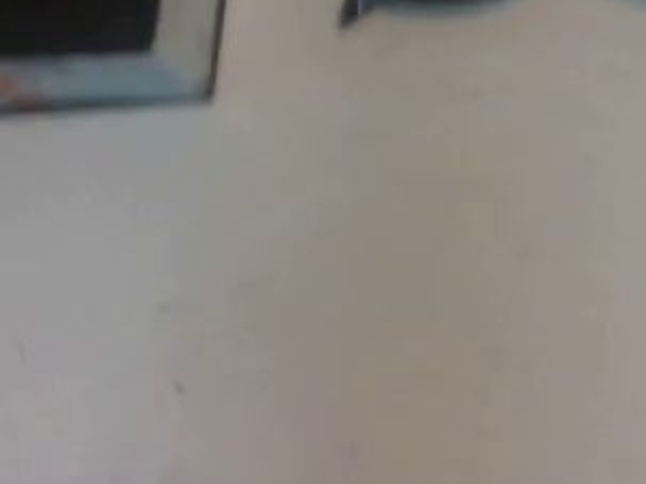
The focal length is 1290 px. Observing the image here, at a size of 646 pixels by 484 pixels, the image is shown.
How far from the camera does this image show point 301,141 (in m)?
0.38

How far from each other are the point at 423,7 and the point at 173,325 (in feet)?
0.39

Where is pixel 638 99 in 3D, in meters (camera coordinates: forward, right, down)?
(0.347, 0.085, -0.039)

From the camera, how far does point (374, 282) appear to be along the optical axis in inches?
14.01

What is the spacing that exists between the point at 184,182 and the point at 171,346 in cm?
5.0

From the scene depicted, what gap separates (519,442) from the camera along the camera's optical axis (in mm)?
326

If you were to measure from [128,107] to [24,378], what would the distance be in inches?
3.47

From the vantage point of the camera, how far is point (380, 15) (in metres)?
0.39

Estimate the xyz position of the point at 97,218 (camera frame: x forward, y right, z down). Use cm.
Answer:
(39.2, -6.8, -0.7)

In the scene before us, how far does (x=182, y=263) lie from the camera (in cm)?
37.5

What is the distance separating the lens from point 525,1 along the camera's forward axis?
37.2 centimetres

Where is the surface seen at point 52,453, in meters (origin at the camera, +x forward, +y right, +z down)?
(0.372, -0.077, 0.060)

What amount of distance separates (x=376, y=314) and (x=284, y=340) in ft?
0.09

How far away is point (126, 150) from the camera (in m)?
0.40

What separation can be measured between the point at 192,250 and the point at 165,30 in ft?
0.21

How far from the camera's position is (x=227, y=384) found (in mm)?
359

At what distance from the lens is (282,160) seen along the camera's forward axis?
14.81 inches

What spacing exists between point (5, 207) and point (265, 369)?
109 millimetres
